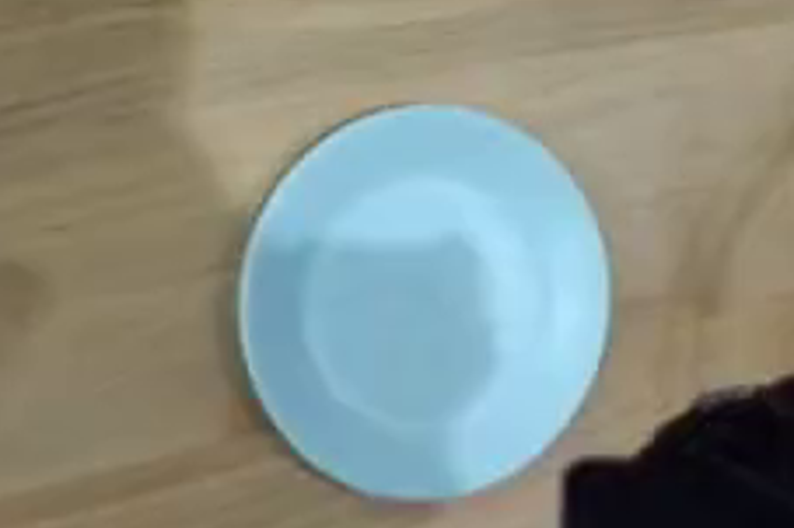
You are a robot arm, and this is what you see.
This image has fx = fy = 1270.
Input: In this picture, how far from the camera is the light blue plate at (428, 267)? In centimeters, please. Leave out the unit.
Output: 37.2
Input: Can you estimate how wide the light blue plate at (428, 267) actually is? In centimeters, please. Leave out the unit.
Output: 11.4
